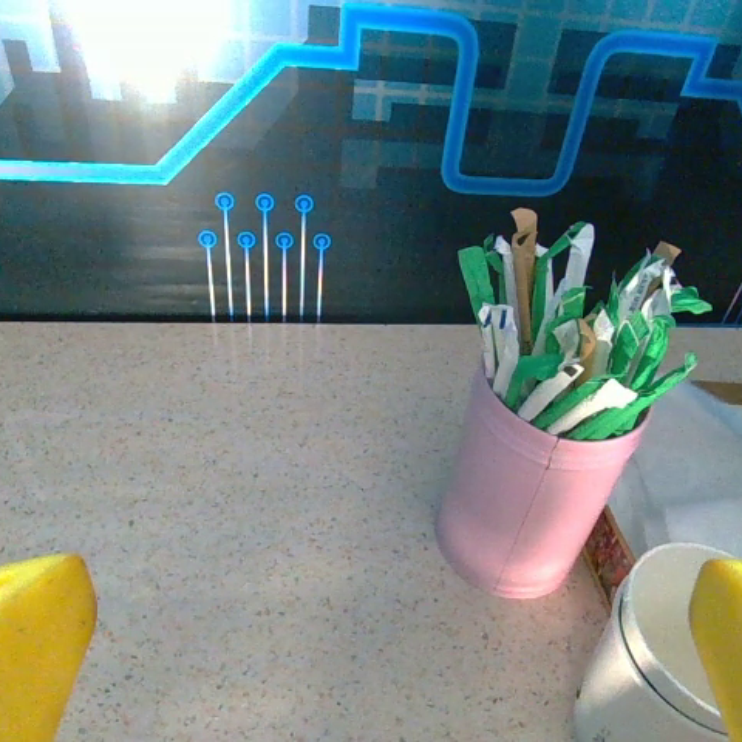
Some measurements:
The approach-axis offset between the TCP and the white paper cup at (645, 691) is 10.5 cm.
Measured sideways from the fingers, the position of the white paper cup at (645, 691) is 11.3 cm right.
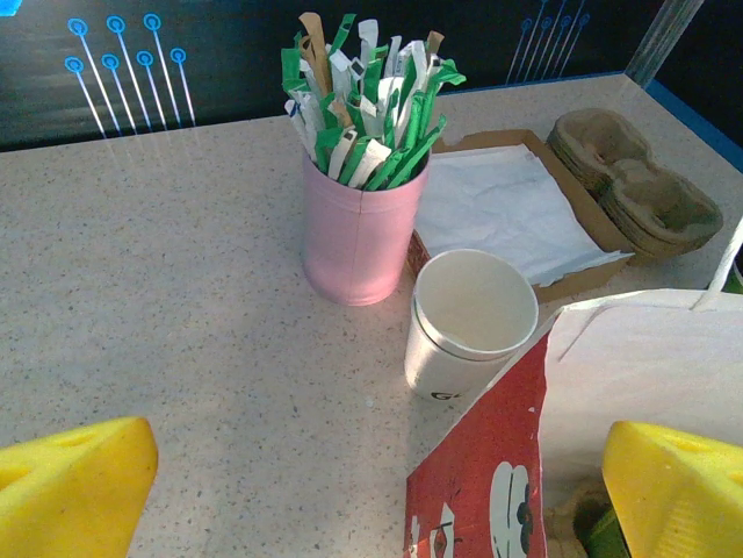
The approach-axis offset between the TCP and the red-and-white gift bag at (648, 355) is 9.1 cm.
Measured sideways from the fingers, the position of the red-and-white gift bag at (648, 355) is 11.6 cm right.
